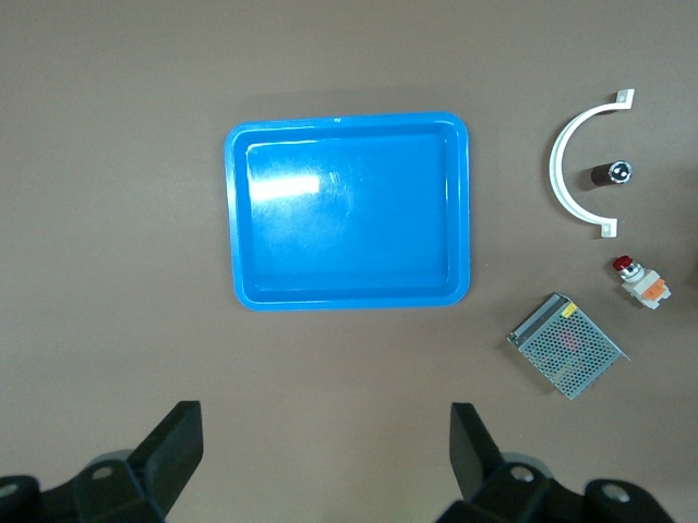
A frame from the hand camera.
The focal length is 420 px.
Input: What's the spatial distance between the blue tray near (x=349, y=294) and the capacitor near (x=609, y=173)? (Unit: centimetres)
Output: Approximately 38.3 cm
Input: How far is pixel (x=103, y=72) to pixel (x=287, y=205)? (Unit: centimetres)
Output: Approximately 32.4 cm
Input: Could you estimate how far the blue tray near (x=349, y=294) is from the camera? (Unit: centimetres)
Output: Approximately 61.7 cm
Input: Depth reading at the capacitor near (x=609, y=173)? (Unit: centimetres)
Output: Approximately 54.8 cm
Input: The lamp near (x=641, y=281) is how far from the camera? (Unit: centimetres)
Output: Approximately 56.9 cm
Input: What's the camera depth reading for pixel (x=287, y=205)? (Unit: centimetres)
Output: Approximately 61.5 cm
